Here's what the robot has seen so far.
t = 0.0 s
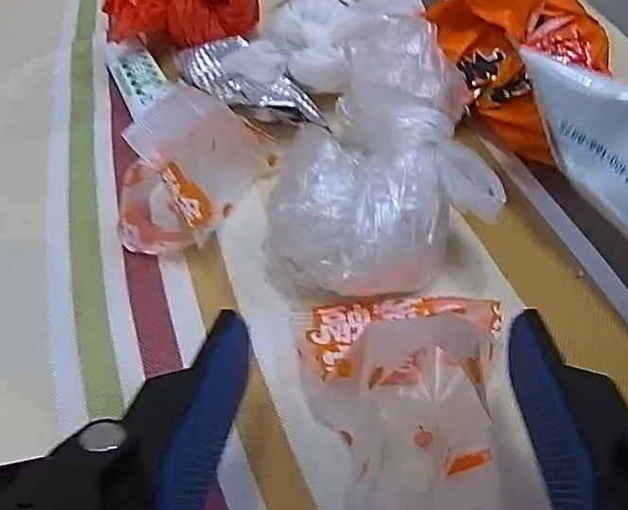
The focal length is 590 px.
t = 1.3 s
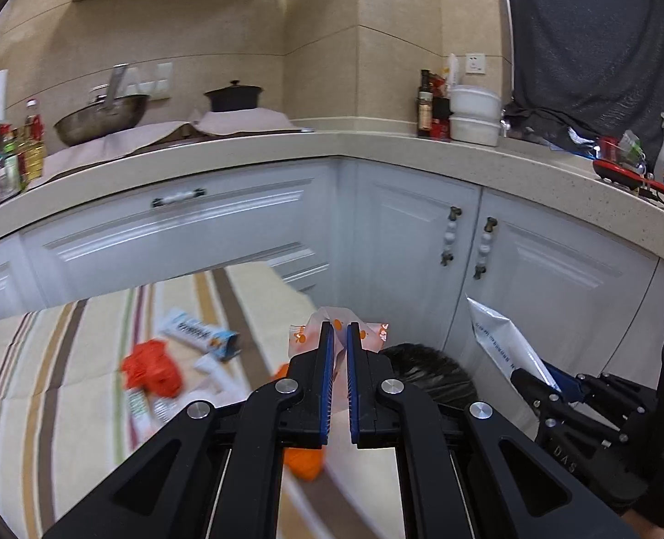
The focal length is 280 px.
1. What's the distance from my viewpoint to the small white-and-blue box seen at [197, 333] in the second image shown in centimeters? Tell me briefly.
I'd estimate 29.5 centimetres.
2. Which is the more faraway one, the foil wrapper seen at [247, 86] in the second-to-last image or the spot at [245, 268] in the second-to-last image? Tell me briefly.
The foil wrapper seen at [247, 86] in the second-to-last image, it's more distant.
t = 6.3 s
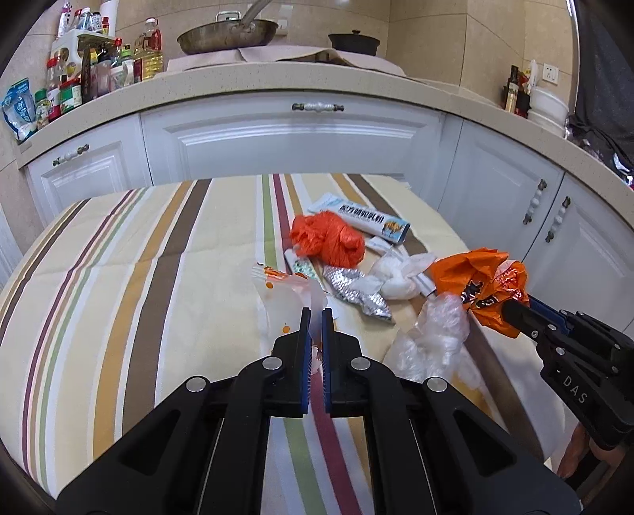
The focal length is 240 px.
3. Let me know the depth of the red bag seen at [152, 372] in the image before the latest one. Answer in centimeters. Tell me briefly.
21.5 centimetres, roughly.
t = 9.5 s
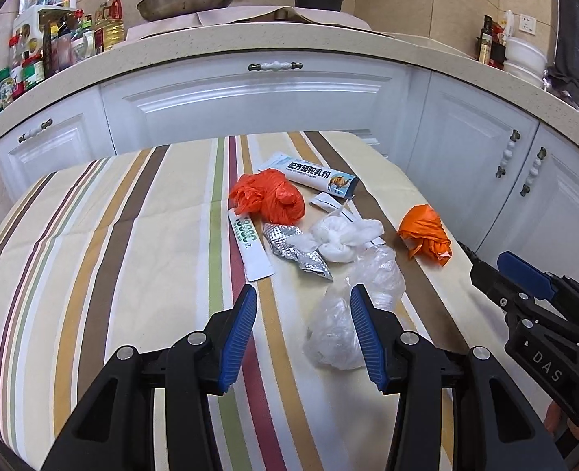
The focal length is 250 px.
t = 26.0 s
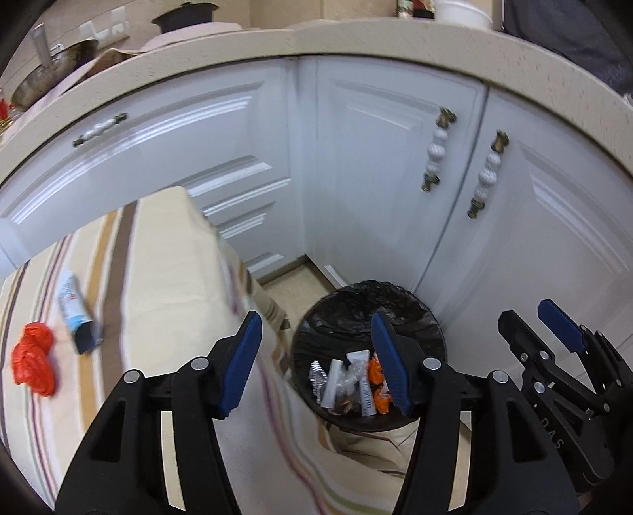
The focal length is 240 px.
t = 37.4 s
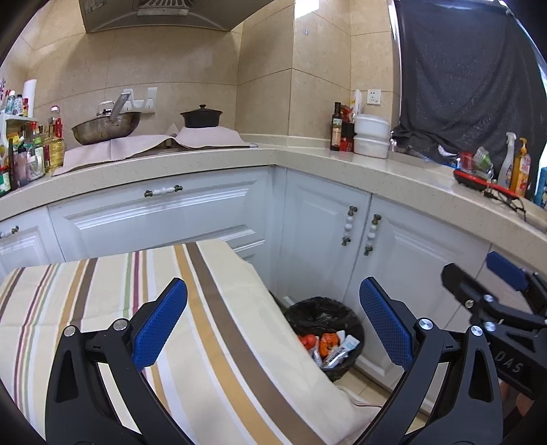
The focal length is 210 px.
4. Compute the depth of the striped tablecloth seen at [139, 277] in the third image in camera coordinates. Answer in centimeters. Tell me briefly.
I'd say 21.4 centimetres.
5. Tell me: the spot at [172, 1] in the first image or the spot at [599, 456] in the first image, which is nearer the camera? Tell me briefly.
The spot at [599, 456] in the first image, by the look of it.
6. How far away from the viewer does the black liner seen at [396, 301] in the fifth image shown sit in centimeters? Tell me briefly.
Somewhere near 45.6 centimetres.
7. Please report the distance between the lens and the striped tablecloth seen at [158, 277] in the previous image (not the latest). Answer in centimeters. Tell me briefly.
Looks like 18.2 centimetres.
